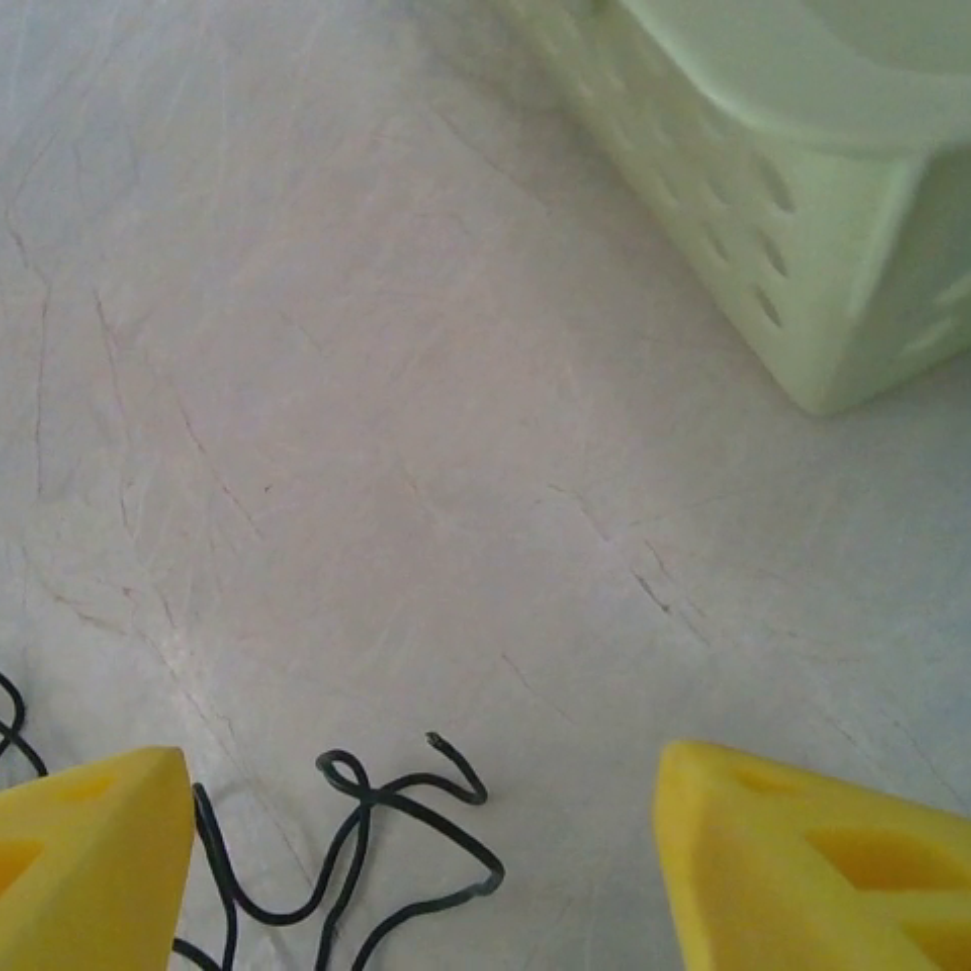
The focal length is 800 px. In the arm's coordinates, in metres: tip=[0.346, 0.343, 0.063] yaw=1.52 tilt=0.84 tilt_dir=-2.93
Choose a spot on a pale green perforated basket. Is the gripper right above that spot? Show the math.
Pale green perforated basket: at (846, 100)
Where the gripper would land: (496, 782)
Error right in the image ~ 0.047 m
Error up in the image ~ 0.052 m
Image right, in the arm's axes = (cos(yaw), sin(yaw)) = (cos(1.52), sin(1.52)) = (0.051, 0.999)
Image up, in the arm's axes = (-sin(yaw), cos(yaw)) = (-0.999, 0.051)
Move = error right * image right + error up * image up = 0.047 * (0.051, 0.999) + 0.052 * (-0.999, 0.051) = (-0.050, 0.050) m
Target = tip + move = (0.346, 0.343) + (-0.050, 0.050) = (0.296, 0.393) m
Distance to move = sqrt((-0.050)**2 + 0.050**2) = 0.071 m
Lined up (within 0.02 m)? 0.071 >= 0.02, so no
